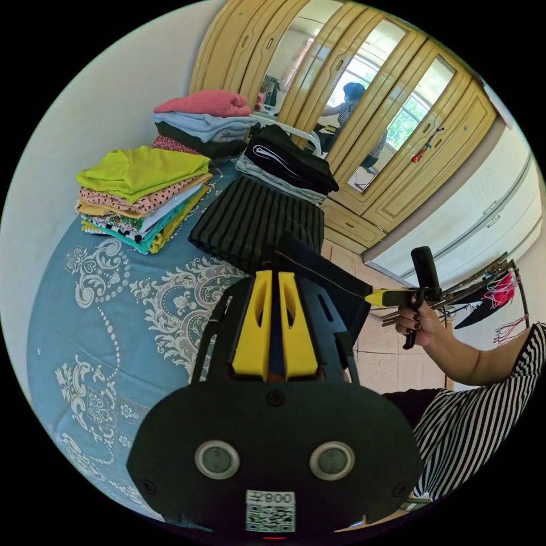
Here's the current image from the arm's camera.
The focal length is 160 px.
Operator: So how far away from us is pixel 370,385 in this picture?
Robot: 1.189 metres
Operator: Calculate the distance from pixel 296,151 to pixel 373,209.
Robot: 1.081 metres
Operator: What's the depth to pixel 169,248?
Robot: 0.476 metres
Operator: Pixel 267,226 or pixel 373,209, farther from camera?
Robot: pixel 373,209
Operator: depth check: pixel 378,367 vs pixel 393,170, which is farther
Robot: pixel 378,367
